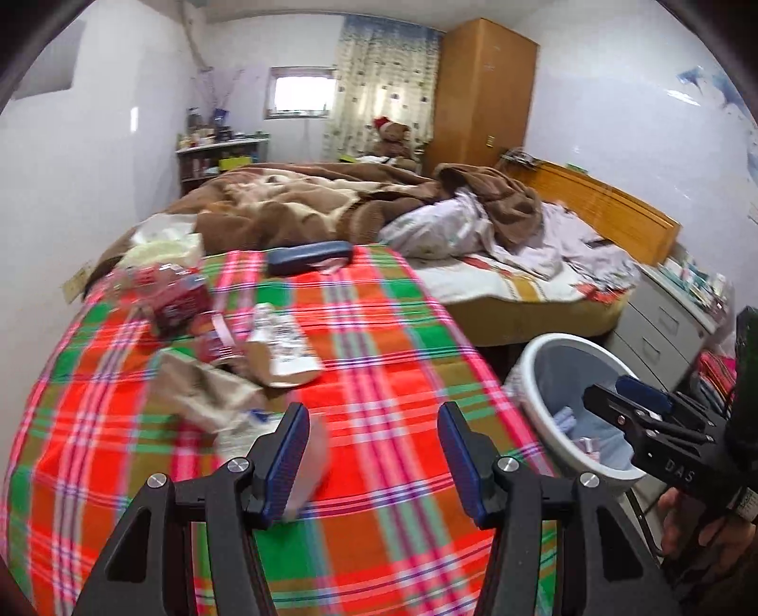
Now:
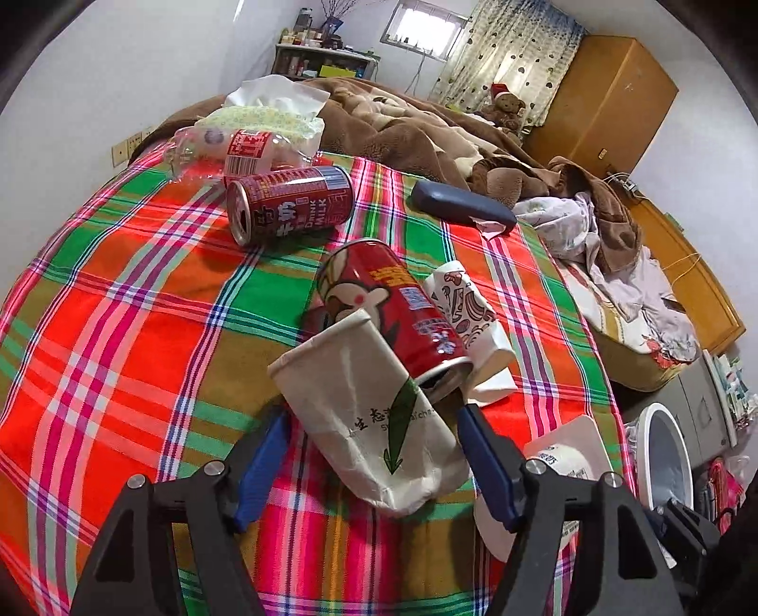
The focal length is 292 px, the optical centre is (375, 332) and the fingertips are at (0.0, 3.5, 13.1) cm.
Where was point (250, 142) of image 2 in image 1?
[147, 274]
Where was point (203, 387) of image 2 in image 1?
[144, 409]
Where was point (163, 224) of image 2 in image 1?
[114, 337]
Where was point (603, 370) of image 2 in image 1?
[454, 330]
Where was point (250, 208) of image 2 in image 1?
[155, 315]
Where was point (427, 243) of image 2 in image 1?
[270, 298]
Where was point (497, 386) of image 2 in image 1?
[300, 370]
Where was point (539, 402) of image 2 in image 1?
[357, 372]
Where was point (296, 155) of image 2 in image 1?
[175, 272]
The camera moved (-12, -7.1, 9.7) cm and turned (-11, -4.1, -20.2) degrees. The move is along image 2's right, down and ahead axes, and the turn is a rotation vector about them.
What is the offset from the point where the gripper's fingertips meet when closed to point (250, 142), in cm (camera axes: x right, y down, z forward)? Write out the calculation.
In image 1: (147, 274)
Lens distortion: too large to triangulate
Estimated depth ≈ 18.2 cm
Right of the camera ≈ -10.1 cm
Down from the camera ≈ -15.3 cm
Offset = (right, down, depth) − fingertips = (-10.1, -15.3, 18.2) − (0.0, 3.5, 13.1) = (-10.1, -18.8, 5.1) cm
Is that point where the fingertips would close? no
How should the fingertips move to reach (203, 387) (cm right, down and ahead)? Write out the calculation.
In image 1: (144, 409)
Lens distortion: too large to triangulate
Estimated depth ≈ 12.2 cm
Right of the camera ≈ -8.3 cm
Down from the camera ≈ 2.7 cm
Offset = (right, down, depth) − fingertips = (-8.3, 2.7, 12.2) − (0.0, 3.5, 13.1) = (-8.3, -0.8, -0.9) cm
Is that point where the fingertips would close? no
